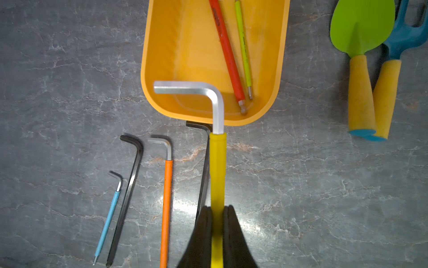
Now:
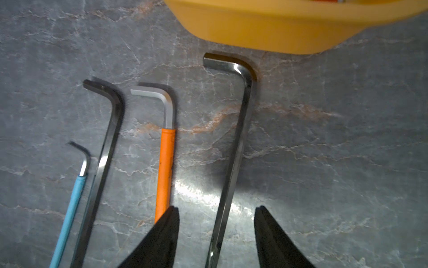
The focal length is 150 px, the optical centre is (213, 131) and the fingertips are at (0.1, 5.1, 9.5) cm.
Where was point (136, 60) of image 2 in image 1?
[149, 123]
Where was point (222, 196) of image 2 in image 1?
[199, 195]
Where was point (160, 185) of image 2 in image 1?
[165, 192]
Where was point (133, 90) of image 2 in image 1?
[149, 140]
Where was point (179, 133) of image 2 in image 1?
[175, 162]
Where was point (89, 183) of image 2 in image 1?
[122, 195]
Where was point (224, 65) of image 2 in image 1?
[196, 126]
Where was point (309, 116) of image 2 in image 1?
[242, 148]
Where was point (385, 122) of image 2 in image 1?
[279, 150]
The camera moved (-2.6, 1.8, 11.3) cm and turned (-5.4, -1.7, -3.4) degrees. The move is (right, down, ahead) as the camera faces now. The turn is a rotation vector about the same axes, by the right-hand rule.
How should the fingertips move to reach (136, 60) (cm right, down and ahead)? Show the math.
Match in image 1: (149, 123)
Lens distortion: small, but non-square pixels can throw off triangulation
Depth ≈ 13.7 cm
Right of the camera ≈ -7.1 cm
Down from the camera ≈ -6.0 cm
From the fingertips = (right, down, depth) - fingertips = (-7.1, -6.0, 13.7) - (0.1, 5.1, 9.5) = (-7.2, -11.1, 4.2) cm
Between the fingers? no
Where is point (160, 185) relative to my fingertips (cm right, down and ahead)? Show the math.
Match in image 1: (165, 192)
Lens distortion: small, but non-square pixels can throw off triangulation
Depth ≈ 13.0 cm
Right of the camera ≈ -4.6 cm
Down from the camera ≈ 4.3 cm
From the fingertips = (right, down, depth) - fingertips = (-4.6, 4.3, 13.0) - (0.1, 5.1, 9.5) = (-4.7, -0.8, 3.5) cm
Between the fingers? no
